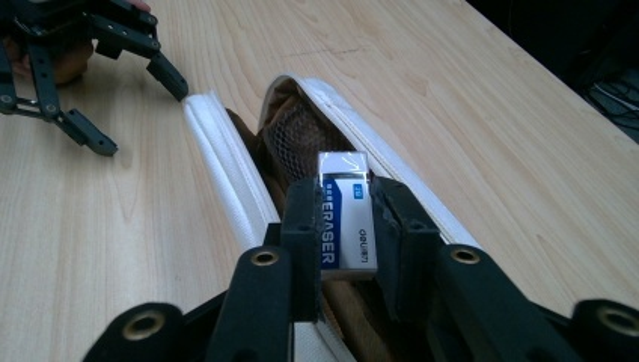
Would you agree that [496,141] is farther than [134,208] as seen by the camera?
Yes

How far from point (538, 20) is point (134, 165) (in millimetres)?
1683

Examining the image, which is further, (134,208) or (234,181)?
(134,208)

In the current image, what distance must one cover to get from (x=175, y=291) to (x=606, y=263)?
1.028 feet

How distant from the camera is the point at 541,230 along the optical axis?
10.26 inches

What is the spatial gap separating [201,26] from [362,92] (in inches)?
8.24

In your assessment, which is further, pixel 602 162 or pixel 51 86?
pixel 602 162

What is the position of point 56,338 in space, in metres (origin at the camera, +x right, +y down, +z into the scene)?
(-0.149, 0.090, 0.185)

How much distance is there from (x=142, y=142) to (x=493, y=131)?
32.6 centimetres

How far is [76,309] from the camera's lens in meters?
0.195

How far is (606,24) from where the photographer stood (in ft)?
4.151

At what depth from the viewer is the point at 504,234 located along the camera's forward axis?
0.255 m

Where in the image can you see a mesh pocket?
(302, 131)

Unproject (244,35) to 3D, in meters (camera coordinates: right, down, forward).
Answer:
(-0.087, -0.170, 0.382)

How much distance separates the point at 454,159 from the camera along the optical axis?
29.7 cm

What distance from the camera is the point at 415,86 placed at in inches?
14.01

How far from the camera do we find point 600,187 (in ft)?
0.964

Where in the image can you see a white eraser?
(345, 216)

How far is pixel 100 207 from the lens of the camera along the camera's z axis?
23.6 cm
